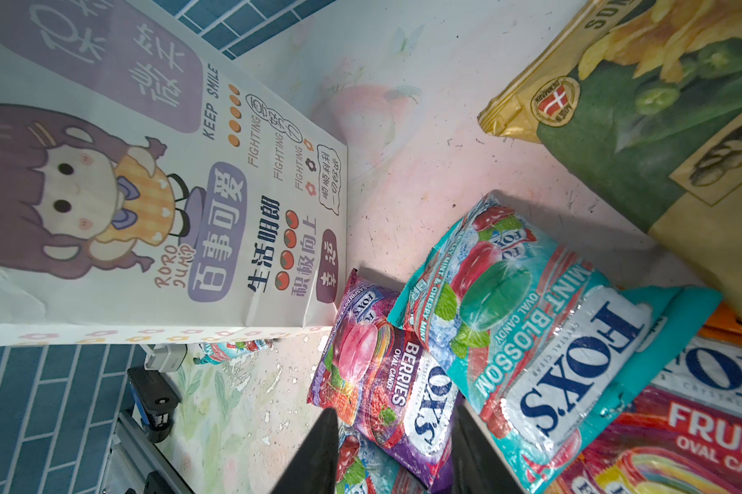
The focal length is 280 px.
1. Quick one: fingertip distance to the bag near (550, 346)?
Looks like 11.5cm.
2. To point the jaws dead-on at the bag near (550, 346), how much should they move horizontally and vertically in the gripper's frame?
Move the gripper 9.4cm right and 2.6cm down.
